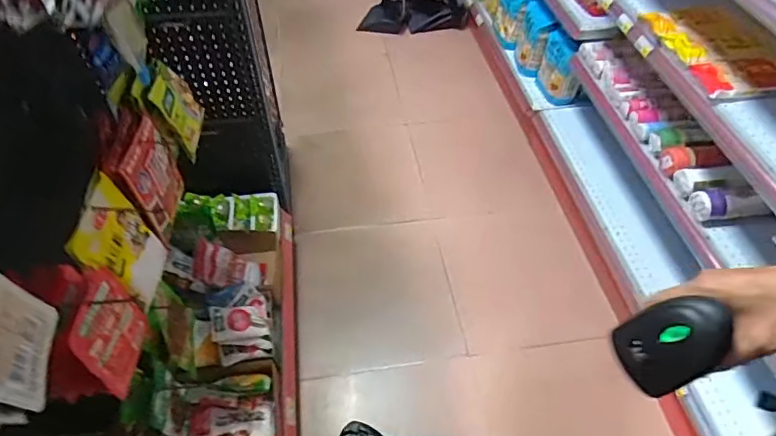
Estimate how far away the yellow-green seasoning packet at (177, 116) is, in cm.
92.1
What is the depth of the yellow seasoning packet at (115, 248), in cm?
76.5
